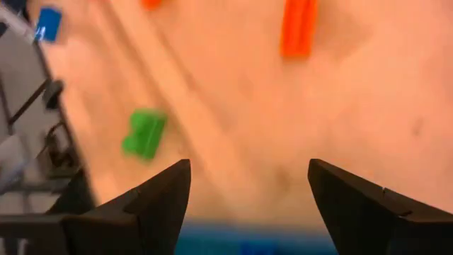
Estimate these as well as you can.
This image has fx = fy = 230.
Along the gripper's forward direction, how far do the fingertips have left to the green block at (148, 120)? Answer: 18.9 centimeters
what in-plane offset gets the end effector aligned with the orange block at (290, 47) in the wrist cam view Answer: right by 5.6 centimeters; up by 5.2 centimeters
In the left-right direction, how far is the green block at (148, 120) from the fingers? Answer: left by 11.4 centimeters
